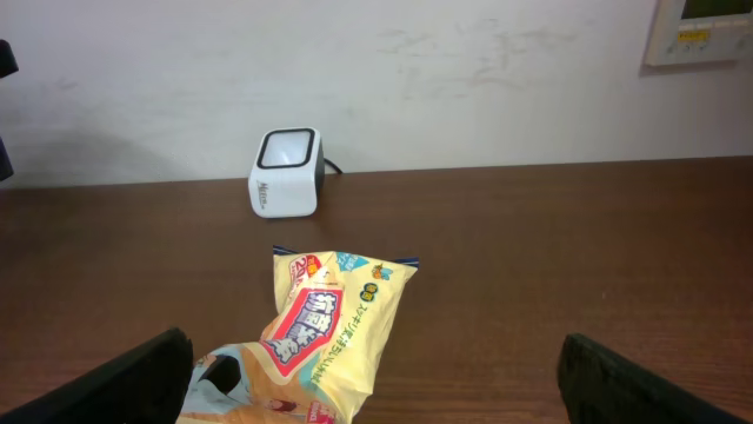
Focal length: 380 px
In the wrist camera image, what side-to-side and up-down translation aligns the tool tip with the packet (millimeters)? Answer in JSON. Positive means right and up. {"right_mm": -52, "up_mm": -133}
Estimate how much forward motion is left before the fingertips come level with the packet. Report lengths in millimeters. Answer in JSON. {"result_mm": 110}
